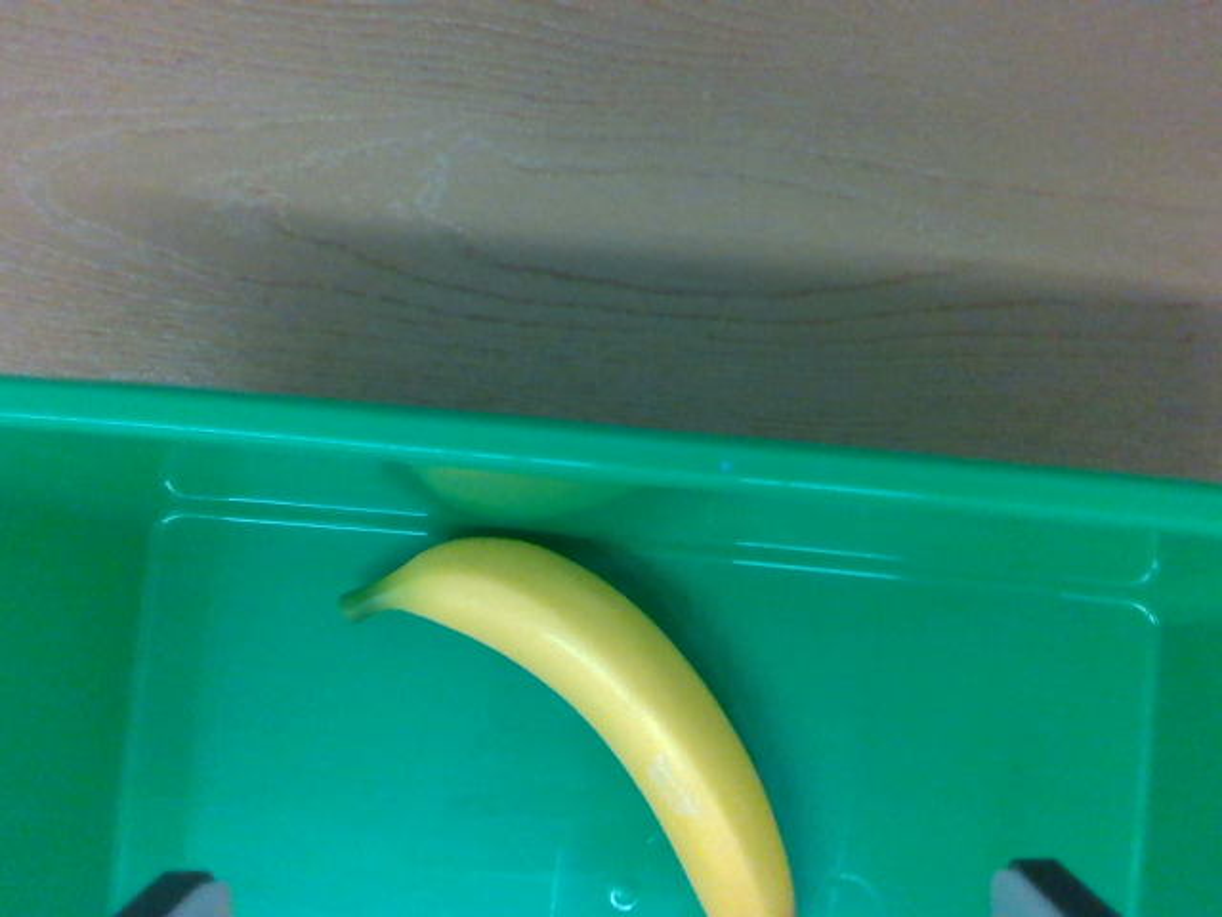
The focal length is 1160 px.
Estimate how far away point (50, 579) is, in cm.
34.9
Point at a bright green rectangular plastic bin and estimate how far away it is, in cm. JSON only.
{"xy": [961, 658], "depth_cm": 40.0}
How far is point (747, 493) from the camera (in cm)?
30.3
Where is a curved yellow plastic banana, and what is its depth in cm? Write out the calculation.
Position in the image: (506, 593)
Edge pixels: (422, 554), (784, 853)
Size in pixels = sqrt((784 - 422)**2 + (853 - 554)**2) = 470 px
Actual size ~ 15.0 cm
Depth = focal length * actual size / size in pixels = 1160 * 15.0 / 470 = 37.0 cm
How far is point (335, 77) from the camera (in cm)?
41.2
